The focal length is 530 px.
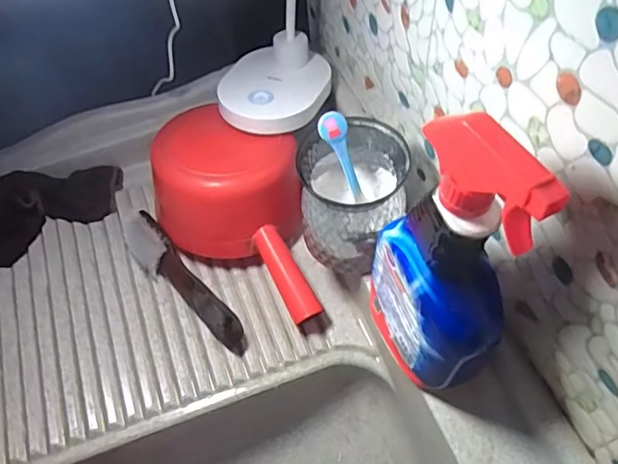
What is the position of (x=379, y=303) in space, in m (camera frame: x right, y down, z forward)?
(0.065, 0.067, 0.490)

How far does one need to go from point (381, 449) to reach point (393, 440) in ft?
0.055

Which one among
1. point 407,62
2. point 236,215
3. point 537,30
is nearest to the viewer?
point 537,30

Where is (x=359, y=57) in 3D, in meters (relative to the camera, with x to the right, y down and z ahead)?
(0.056, -0.191, 0.577)

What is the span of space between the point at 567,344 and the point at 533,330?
0.042m

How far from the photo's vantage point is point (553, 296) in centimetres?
37.7

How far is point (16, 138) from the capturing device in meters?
0.684

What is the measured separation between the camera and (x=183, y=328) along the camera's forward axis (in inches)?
22.72

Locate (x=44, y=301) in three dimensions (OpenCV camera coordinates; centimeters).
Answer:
(-29.7, 7.8, 59.0)

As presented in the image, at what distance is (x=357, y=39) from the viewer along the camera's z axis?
0.560 m

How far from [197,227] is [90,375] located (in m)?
0.188

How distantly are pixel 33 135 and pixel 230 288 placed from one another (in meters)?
0.326

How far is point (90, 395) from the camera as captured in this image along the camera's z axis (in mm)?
534

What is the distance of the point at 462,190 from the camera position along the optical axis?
0.991 ft

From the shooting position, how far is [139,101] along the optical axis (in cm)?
66.4

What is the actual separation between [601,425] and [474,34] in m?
0.294

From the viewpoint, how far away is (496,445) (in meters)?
0.443

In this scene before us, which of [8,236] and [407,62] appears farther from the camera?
[8,236]

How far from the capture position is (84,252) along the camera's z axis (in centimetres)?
63.1

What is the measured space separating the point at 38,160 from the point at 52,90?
0.098 meters

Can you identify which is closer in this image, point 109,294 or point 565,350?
point 565,350

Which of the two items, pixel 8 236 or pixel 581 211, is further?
pixel 8 236

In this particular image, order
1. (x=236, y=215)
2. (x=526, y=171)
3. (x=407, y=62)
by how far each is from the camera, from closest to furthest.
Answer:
(x=526, y=171) → (x=407, y=62) → (x=236, y=215)
